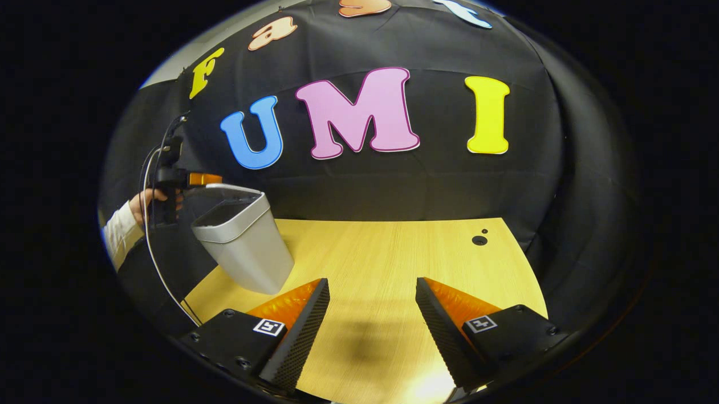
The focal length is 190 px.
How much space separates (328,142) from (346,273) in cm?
46.6

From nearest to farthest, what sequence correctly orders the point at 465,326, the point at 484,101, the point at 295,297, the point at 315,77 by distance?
the point at 465,326
the point at 295,297
the point at 484,101
the point at 315,77

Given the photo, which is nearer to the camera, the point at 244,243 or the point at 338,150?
the point at 244,243

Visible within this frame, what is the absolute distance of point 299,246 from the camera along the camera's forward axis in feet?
2.139

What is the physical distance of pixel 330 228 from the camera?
0.744m

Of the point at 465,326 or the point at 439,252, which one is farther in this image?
the point at 439,252

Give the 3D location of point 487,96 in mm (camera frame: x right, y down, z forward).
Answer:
(361, -348, 336)

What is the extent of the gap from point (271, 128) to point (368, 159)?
0.378 m

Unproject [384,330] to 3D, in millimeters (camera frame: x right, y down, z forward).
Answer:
(54, 322, 305)

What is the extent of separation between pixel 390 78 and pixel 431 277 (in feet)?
2.067

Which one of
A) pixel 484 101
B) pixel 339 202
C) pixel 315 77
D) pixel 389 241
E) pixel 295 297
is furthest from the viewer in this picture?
pixel 339 202

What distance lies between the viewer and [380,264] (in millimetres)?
519

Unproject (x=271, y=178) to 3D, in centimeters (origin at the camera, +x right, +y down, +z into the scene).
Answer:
(-37.5, -11.7, 70.5)

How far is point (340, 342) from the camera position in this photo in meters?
0.284

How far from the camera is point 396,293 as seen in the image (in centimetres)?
40.6

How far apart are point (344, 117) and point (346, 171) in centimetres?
20.9

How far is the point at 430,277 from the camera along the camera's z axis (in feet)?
1.420

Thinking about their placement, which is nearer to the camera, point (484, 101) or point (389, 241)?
point (484, 101)

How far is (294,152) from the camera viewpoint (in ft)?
1.995

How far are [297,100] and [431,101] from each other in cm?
40.8

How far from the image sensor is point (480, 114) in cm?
38.2

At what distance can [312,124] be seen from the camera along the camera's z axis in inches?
20.59

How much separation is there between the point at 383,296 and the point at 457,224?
0.430 m
